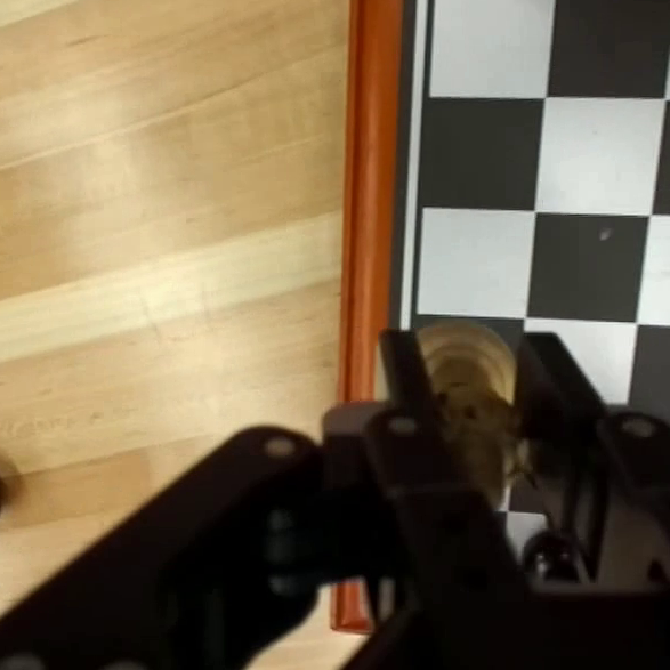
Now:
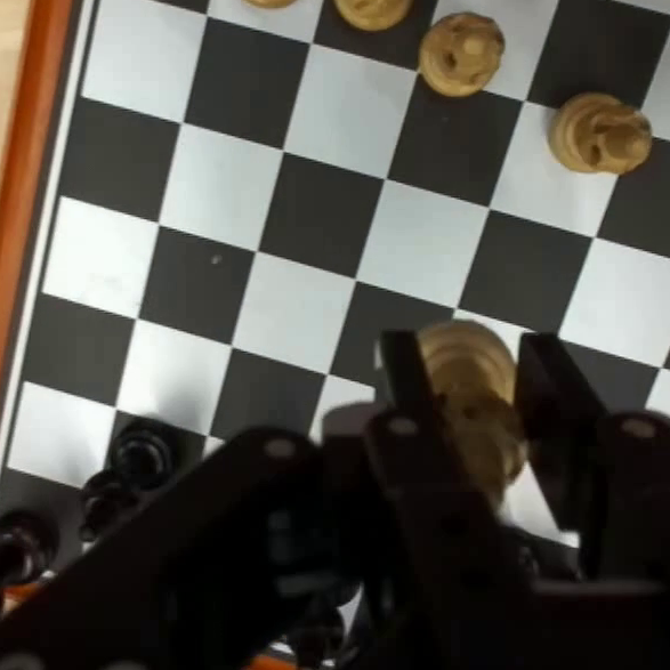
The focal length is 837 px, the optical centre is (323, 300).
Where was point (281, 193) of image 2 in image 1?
[669, 146]
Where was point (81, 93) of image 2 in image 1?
[428, 92]
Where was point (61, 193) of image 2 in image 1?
[422, 204]
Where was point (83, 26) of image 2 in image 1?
[421, 20]
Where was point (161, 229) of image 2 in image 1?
[539, 217]
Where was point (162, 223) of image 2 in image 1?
[539, 209]
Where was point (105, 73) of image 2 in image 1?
[451, 67]
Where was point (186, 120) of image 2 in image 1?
[549, 93]
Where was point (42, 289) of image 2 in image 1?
[417, 310]
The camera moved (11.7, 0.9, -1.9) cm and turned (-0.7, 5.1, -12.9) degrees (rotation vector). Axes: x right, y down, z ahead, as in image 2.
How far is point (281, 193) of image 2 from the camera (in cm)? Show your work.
Same point in image 1: (669, 146)
Lens distortion: small
Corrected for the turn = (669, 146) rotated by (0.7, -5.1, 12.9) degrees = (611, 211)
Parallax in x = 611 - 281 = 330 px
Pixels from centre = 611 - 323 = 288 px
Depth = (focal length * move right - pixels from centre * move ahead) / parallax = (837 * 11.7 - 288 * (-1.9)) / 330 = (9792.9 - (-547.2)) / 330 = 10340.1 / 330 = 31.3 cm
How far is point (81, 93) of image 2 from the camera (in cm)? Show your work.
Same point in image 1: (428, 92)
Lens distortion: small
Corrected for the turn = (428, 92) rotated by (0.7, -5.1, 12.9) degrees = (398, 103)
Parallax in x = 398 - 81 = 317 px
Pixels from centre = 398 - 323 = 75 px
Depth = (focal length * move right - pixels from centre * move ahead) / parallax = (837 * 11.7 - 75 * (-1.9)) / 317 = (9792.9 - (-142.5)) / 317 = 9935.4 / 317 = 31.3 cm
